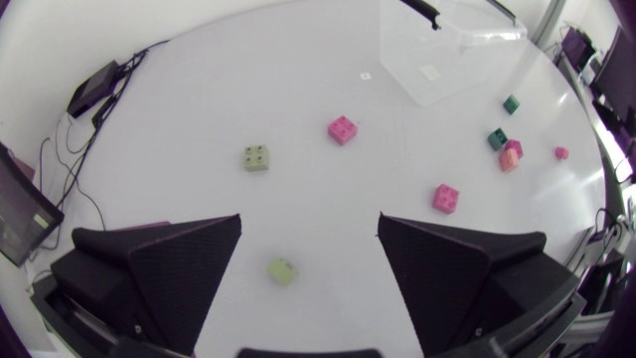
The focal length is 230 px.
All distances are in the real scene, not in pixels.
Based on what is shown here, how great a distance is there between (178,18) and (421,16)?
2.082ft

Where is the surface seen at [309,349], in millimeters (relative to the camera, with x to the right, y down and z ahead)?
(1, 236, 212)

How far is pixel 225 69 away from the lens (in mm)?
426

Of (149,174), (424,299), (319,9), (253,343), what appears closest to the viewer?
(424,299)

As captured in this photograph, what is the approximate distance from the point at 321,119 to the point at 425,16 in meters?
0.22

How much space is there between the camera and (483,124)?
0.33 meters

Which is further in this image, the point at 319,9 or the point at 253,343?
the point at 319,9

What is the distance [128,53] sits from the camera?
492 millimetres

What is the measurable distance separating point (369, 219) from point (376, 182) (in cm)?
5.3

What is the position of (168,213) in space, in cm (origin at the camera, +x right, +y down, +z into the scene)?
(-22.1, 8.1, 30.0)

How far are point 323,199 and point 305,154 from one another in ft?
0.23

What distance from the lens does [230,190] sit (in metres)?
0.31

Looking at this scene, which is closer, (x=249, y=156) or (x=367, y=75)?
(x=249, y=156)

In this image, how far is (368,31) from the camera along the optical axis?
0.46 meters

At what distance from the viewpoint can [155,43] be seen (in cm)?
51.6

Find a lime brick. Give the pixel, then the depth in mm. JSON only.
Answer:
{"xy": [283, 270], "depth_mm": 231}

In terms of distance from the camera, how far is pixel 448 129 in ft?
1.08

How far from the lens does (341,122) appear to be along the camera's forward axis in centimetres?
32.2
